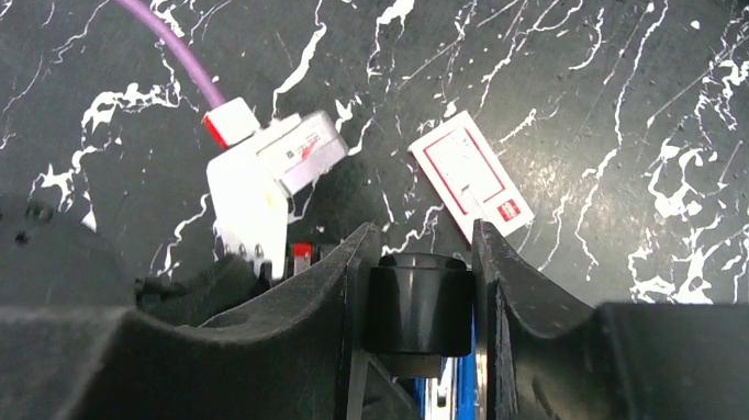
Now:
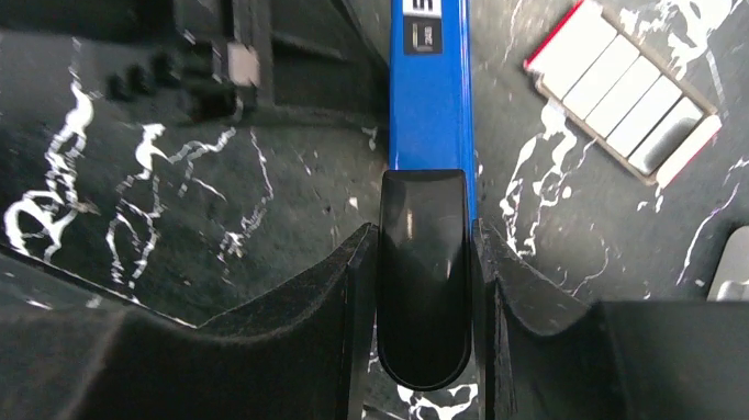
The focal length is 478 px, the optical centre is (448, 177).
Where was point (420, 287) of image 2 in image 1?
moved
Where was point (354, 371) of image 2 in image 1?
on the gripper
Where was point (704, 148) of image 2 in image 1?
out of view
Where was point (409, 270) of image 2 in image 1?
moved
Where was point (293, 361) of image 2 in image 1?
on the gripper
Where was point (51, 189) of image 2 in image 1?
out of view
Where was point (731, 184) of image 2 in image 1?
out of view
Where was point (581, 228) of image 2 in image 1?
out of view
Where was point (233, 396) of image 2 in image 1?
on the gripper
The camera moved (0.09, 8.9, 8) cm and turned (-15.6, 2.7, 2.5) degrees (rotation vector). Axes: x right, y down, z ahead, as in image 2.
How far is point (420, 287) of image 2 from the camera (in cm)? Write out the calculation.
Match in image 1: it moved, so can't triangulate
Depth ≈ 13.8 cm
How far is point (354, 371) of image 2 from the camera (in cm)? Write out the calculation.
Match in image 1: it moves with the camera, so can't triangulate
Depth ≈ 11.0 cm
